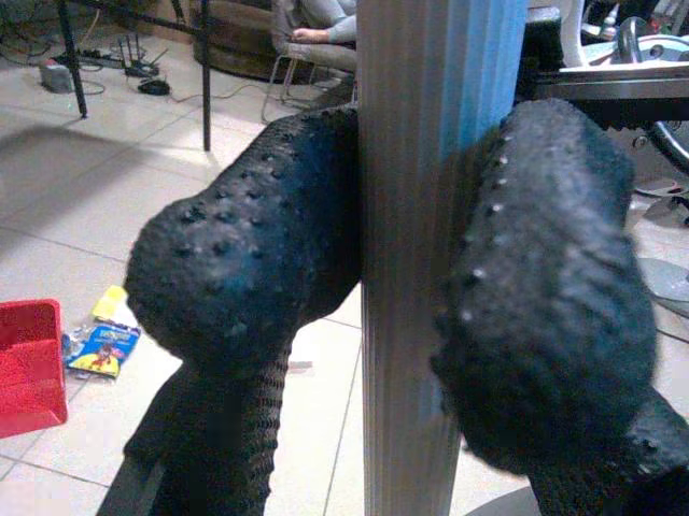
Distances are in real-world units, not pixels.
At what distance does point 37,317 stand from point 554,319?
1.14 m

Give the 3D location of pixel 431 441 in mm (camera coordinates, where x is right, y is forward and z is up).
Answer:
(19, 99, -43)

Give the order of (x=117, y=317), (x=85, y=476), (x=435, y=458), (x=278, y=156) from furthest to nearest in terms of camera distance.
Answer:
(x=117, y=317) > (x=85, y=476) > (x=435, y=458) > (x=278, y=156)

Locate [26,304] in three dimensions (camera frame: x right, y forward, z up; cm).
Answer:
(-69.2, 93.2, -10.8)

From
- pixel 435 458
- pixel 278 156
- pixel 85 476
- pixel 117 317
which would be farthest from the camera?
pixel 117 317

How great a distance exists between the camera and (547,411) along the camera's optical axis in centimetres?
7.3

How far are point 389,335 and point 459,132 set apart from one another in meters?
0.04

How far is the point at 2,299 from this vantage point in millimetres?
1062

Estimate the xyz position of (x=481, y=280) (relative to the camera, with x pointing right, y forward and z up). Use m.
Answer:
(0.024, 0.078, -0.005)

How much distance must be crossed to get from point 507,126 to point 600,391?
4.7 cm

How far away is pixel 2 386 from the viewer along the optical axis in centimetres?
88.8

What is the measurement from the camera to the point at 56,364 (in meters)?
0.94

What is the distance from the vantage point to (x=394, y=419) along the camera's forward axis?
3.92 inches

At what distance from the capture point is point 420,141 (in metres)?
0.07

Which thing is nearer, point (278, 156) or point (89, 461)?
point (278, 156)

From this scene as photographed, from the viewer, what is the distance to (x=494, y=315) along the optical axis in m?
0.07

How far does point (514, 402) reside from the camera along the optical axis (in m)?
0.07

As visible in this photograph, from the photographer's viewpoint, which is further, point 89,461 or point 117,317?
point 117,317

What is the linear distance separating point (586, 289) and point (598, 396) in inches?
0.71

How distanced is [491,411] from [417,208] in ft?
0.12

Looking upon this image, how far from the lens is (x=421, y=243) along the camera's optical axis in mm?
73
